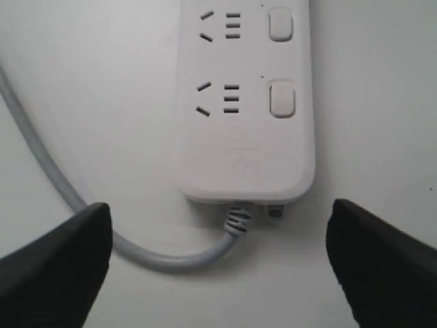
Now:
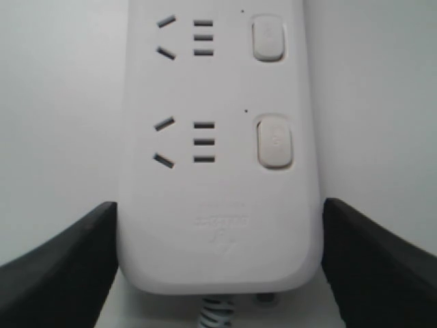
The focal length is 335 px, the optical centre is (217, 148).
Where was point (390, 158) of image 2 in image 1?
[364, 117]
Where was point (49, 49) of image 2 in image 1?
[104, 43]
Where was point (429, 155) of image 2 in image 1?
[397, 114]
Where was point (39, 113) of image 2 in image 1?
[98, 89]
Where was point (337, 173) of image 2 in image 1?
[321, 129]
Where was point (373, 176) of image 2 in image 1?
[349, 131]
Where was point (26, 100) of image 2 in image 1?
[89, 80]
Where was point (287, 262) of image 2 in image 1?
[270, 178]
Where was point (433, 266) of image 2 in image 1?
on the gripper
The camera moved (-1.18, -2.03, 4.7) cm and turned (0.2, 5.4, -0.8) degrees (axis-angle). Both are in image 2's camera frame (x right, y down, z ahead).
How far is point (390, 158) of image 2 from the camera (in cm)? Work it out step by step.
Match in image 1: (364, 117)
Lens distortion: small
Corrected for the turn = (364, 117) rotated by (-0.2, -5.4, 0.8) degrees = (328, 121)
Disparity in x = 328 - 390 = -62 px
Pixels from centre = 328 - 217 = 111 px
Depth = (focal length * move right - pixels from centre * move ahead) / disparity = (335 * (-1.18) - 111 * 4.7) / (-62) = (-395.3 - 521.7) / (-62) = -917 / (-62) = 14.8 cm
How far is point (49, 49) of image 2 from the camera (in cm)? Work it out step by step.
Match in image 1: (104, 43)
Lens distortion: small
Corrected for the turn = (104, 43) rotated by (-0.2, -5.4, 0.8) degrees = (69, 39)
Disparity in x = 69 - 49 = 20 px
Pixels from centre = 69 - 217 = -148 px
Depth = (focal length * move right - pixels from centre * move ahead) / disparity = (335 * (-1.18) - (-148) * 4.7) / 20 = (-395.3 - (-695.6)) / 20 = 300.3 / 20 = 15.0 cm
